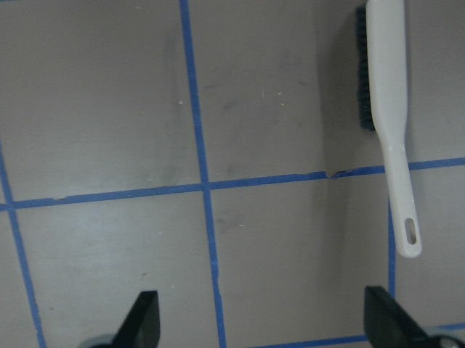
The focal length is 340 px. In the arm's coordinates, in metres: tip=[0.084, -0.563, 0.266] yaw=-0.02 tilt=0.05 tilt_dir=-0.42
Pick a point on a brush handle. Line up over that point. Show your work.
Brush handle: at (402, 209)
Going straight down, the gripper lands at: (235, 195)
Offset right in the picture ≈ 0.173 m
Offset up in the picture ≈ -0.008 m
Picture right, in the arm's axes = (cos(yaw), sin(yaw)) = (cos(-0.02), sin(-0.02)) = (1.000, -0.020)
Picture up, in the arm's axes = (-sin(yaw), cos(yaw)) = (0.020, 1.000)
Move = offset right × picture right + offset up × picture up = 0.173 × (1.000, -0.020) + (-0.008) × (0.020, 1.000) = (0.173, -0.011) m
Goal = tip + move = (0.084, -0.563) + (0.173, -0.011) = (0.257, -0.574) m
Length of the move = √(0.173² + (-0.011)²) = 0.173 m
Already lined up (within 0.02 m)? 0.173 ≥ 0.02, so no
